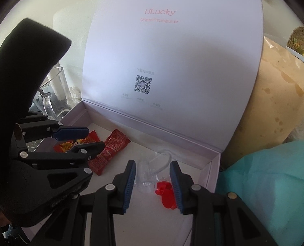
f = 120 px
the point at (108, 196)-the point at (147, 33) closer to camera: point at (108, 196)
depth offset the point at (232, 97) relative to the point at (62, 169) (millimetres): 33
the point at (128, 228) depth estimate (millimetres): 112
depth reading for the point at (82, 158) (millimetres): 96
Euclidean the point at (62, 169)–the point at (82, 158) (millimetres): 27
camera-to-point at (138, 121) distance (millimetres): 156
Euclidean distance the point at (128, 228) to the point at (232, 97) (millimetres): 191
3D distance between the point at (138, 121) and the point at (147, 33) (millimetres): 107
